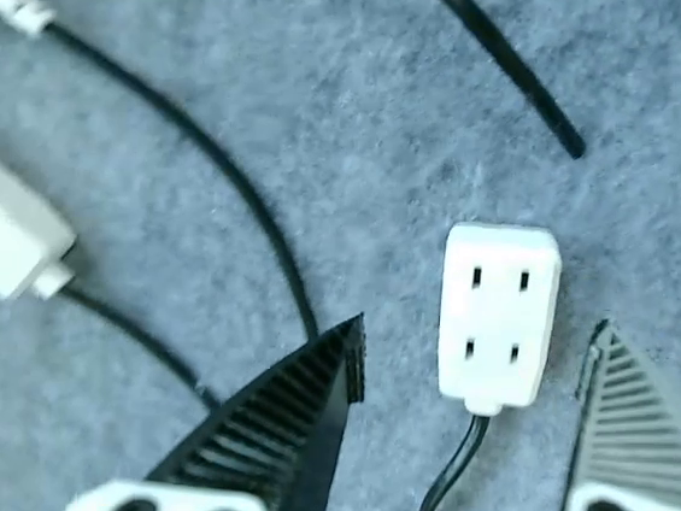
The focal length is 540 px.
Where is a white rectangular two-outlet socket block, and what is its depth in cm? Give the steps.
Position in the image: (500, 312)
Edge pixels: (487, 416), (506, 225)
Span in pixels = sqrt((506 - 487)^2 + (416 - 225)^2) = 192 px
Real span: about 5.8 cm
Depth = focal length * real span / span in pixels = 540 * 5.8 / 192 = 16.3 cm
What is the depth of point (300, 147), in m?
0.156
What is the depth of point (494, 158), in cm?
14.9
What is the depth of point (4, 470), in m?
0.217
